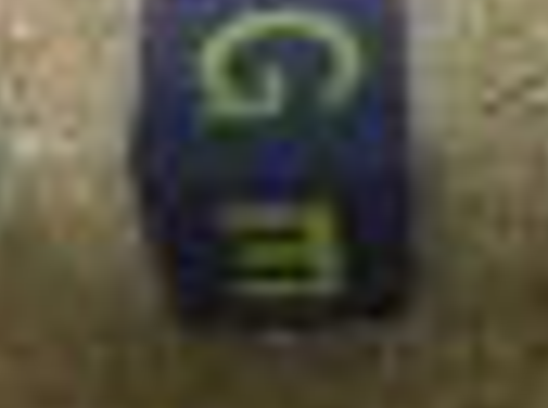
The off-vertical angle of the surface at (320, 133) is 86 deg.
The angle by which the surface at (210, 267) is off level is 89 deg.
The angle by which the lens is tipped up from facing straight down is 35 deg.
